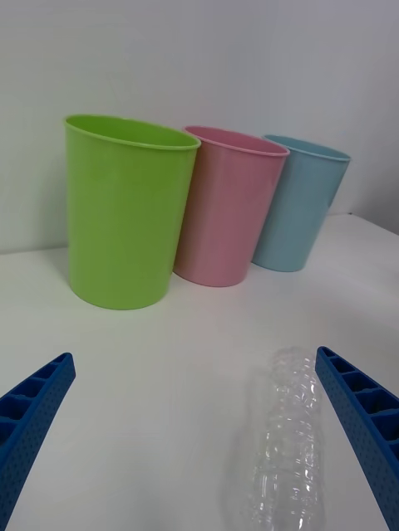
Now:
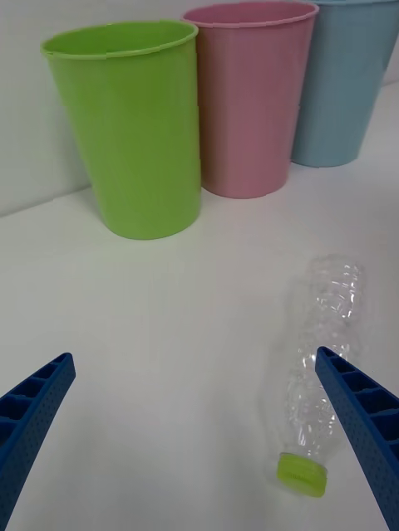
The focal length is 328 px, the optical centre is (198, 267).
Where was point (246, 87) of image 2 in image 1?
[229, 194]
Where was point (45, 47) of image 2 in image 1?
[66, 120]
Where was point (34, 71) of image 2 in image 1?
[40, 137]
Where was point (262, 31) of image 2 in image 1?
[250, 156]
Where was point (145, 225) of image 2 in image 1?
[115, 294]
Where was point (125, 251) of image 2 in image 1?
[89, 317]
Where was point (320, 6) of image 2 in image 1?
[290, 150]
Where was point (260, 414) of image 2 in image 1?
[225, 506]
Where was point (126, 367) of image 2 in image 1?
[80, 442]
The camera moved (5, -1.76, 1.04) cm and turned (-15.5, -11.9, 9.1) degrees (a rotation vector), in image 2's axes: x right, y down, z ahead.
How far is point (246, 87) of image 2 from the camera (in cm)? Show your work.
Same point in image 1: (229, 194)
Lens distortion: small
Corrected for the turn = (229, 194) rotated by (15.5, 11.9, -9.1) degrees = (286, 76)
Disparity in x = 286 - 246 = 40 px
Pixels from centre = 286 - 198 = 88 px
Depth = (focal length * move right - pixels from centre * move ahead) / disparity = (328 * 5 - 88 * 1.04) / 40 = (1640 - 91.52) / 40 = 1548.48 / 40 = 38.7 cm
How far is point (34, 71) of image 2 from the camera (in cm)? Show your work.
Same point in image 1: (40, 137)
Lens distortion: small
Corrected for the turn = (40, 137) rotated by (15.5, 11.9, -9.1) degrees = (75, 62)
Disparity in x = 75 - 34 = 41 px
Pixels from centre = 75 - 198 = -123 px
Depth = (focal length * move right - pixels from centre * move ahead) / disparity = (328 * 5 - (-123) * 1.04) / 41 = (1640 - (-127.92)) / 41 = 1767.92 / 41 = 43.1 cm
